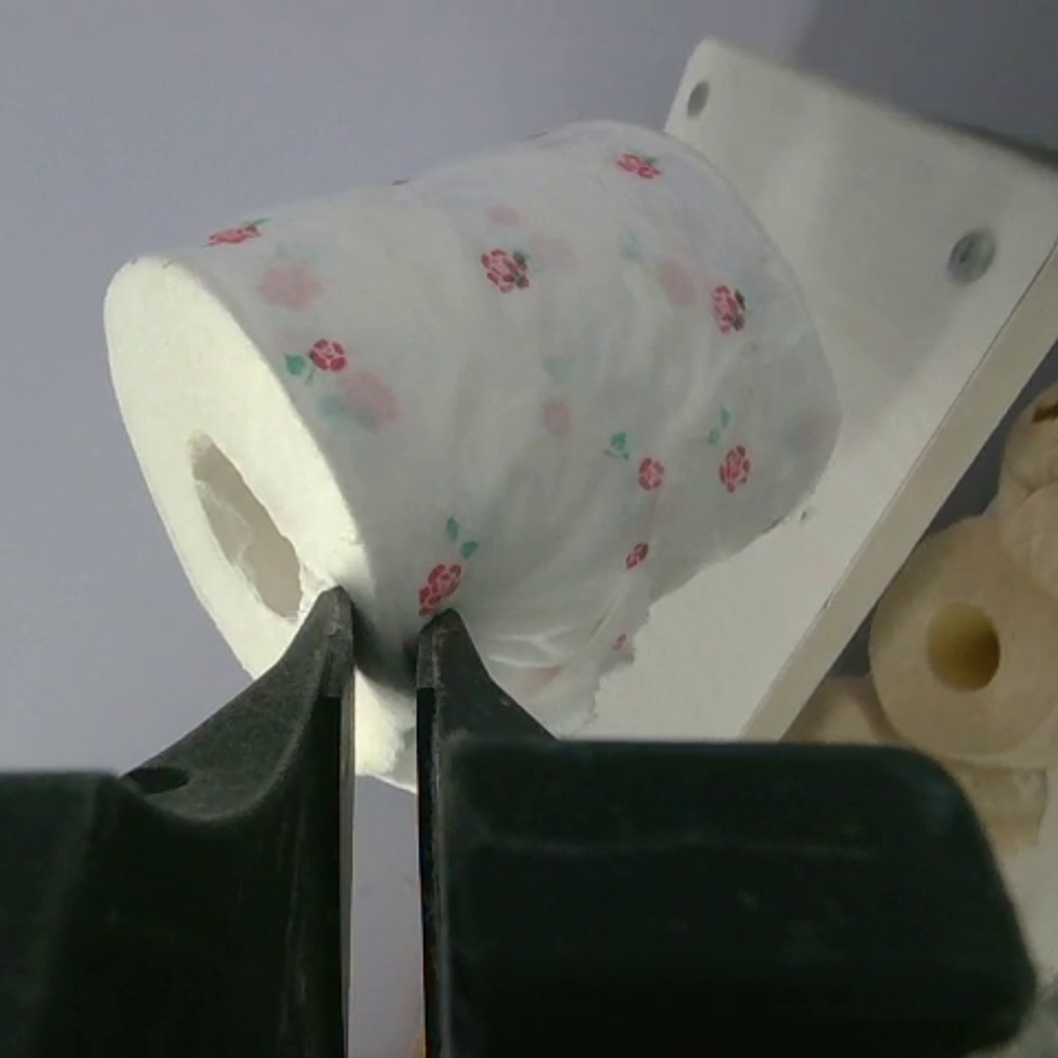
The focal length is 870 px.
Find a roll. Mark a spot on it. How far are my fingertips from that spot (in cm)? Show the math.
Where the fingertips would meet: pixel (417, 621), depth ≈ 14.9 cm
Roll: pixel (988, 677), depth ≈ 39.5 cm
Forward = object depth - fingertip depth = 39.5 - 14.9 = 24.6 cm
Right of the fingertips ≈ 25.8 cm
Down from the fingertips ≈ 5.4 cm
Total distance = √(forward² + right² + down²) = √(24.6² + 25.8² + 5.4²) = 36.1 cm
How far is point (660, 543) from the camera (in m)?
0.16
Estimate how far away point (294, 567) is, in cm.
17.4
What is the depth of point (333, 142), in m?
0.39
